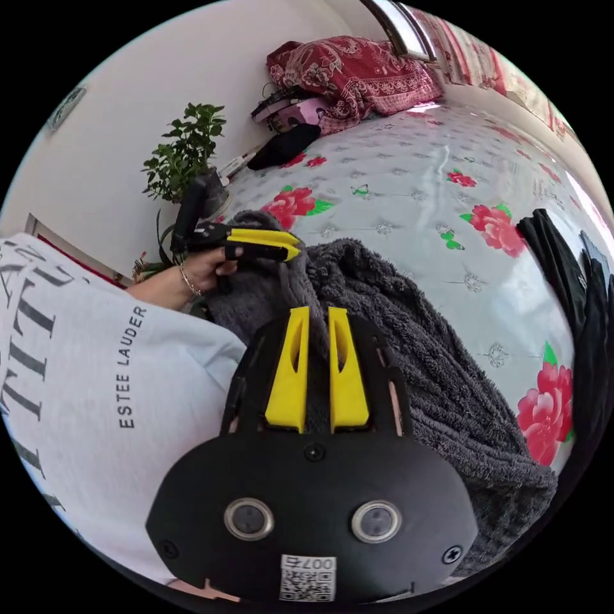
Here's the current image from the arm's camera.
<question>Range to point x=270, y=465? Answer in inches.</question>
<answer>It's roughly 1.6 inches from the lens.</answer>
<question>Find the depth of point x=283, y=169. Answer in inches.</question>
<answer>Somewhere near 26.0 inches.</answer>
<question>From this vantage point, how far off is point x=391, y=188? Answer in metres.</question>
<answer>About 0.380 metres.</answer>
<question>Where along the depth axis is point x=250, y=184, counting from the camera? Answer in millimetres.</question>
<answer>Its depth is about 733 millimetres.</answer>
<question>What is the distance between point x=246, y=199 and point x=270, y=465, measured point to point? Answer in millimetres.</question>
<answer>I'd say 851 millimetres.</answer>
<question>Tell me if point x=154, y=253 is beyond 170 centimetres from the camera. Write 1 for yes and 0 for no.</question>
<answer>0</answer>
